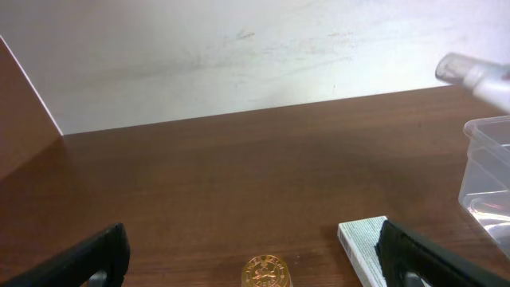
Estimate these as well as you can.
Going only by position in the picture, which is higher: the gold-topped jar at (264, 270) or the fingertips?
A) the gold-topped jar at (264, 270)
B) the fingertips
B)
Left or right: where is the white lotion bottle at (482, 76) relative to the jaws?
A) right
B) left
A)
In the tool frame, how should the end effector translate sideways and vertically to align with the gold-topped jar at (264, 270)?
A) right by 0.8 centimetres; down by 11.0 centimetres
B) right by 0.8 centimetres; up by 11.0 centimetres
A)
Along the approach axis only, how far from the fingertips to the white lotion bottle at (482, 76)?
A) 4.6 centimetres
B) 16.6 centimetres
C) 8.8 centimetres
B)
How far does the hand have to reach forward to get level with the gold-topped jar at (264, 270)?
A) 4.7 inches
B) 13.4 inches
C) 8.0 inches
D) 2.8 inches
D)
